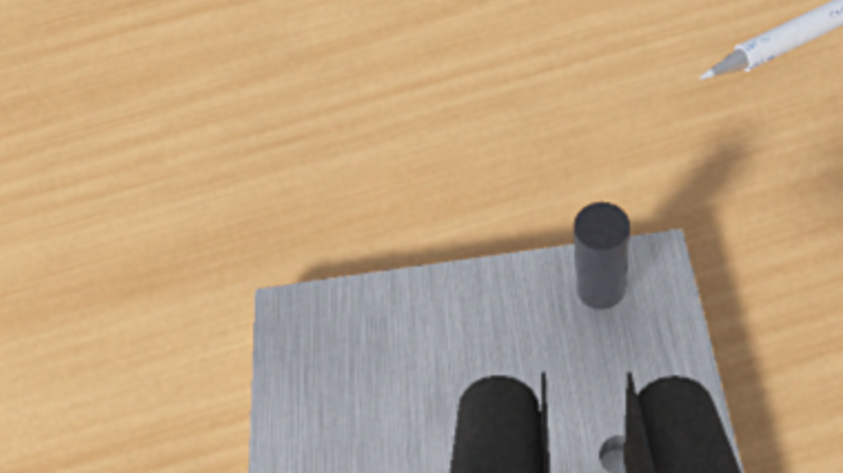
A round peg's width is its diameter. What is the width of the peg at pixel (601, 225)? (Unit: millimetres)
14 mm
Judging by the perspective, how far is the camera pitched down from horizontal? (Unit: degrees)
59°
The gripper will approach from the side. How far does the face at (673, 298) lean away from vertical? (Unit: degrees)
90°
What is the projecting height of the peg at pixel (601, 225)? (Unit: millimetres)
35 mm
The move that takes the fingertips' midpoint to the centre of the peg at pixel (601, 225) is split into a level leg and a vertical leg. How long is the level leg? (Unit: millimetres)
67 mm
